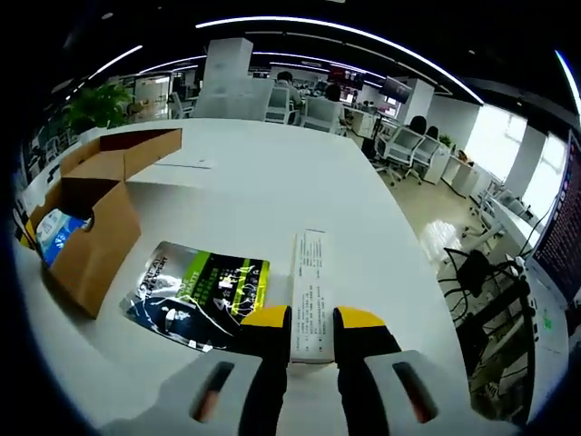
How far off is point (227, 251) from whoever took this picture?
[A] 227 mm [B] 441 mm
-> A
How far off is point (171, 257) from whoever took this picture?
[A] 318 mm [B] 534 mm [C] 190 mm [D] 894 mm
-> C
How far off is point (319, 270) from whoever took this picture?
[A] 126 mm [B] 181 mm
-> A
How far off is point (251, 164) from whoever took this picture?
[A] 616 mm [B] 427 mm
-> B
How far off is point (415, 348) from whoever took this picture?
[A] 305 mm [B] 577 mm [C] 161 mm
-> C
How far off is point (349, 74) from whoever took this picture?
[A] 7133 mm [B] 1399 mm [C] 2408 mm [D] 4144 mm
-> C
